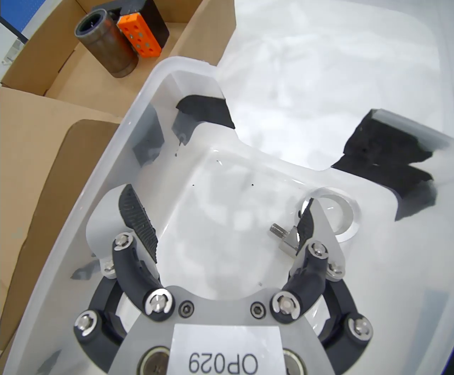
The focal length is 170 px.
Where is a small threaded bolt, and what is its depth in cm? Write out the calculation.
Pixel: (275, 228)
Opposite edges: (271, 226), (286, 236)
Apparent size = √((286 − 271)² + (236 − 226)²) = 18 px
True size ≈ 1.6 cm
Distance = focal length × true size ÷ apparent size = 170 × 1.6 ÷ 18 = 15.1 cm
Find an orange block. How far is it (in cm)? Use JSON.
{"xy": [133, 25], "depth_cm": 20.4}
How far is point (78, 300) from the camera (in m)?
0.129
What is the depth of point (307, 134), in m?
0.181
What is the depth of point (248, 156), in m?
0.187
